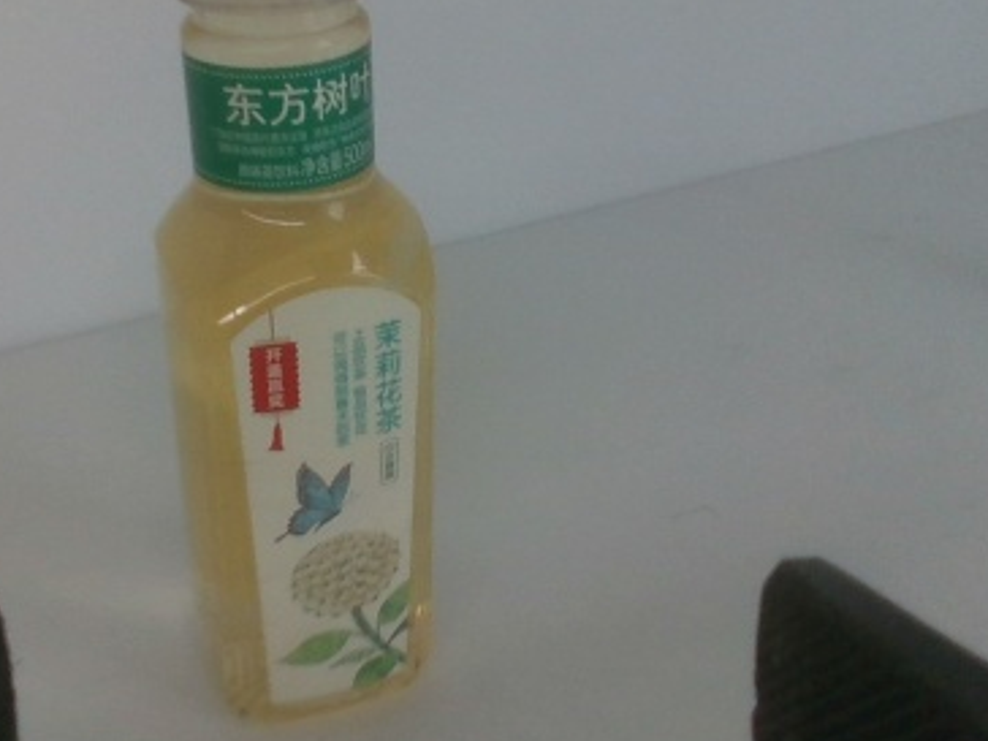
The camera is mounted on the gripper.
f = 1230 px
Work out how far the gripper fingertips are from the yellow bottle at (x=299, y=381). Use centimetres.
16.0 centimeters.
